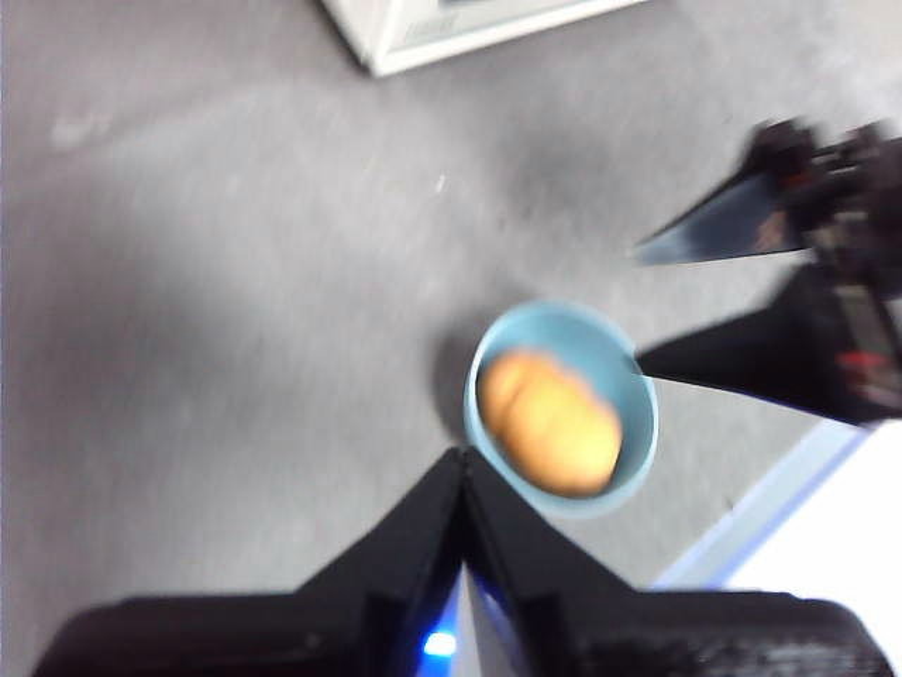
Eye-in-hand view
If the gripper were to line up with the bowl at (620, 354), would it shift left or right? -> Right
Determine the axial distance between the fingertips and the bowl at (620, 354). -> Approximately 0.264 meters
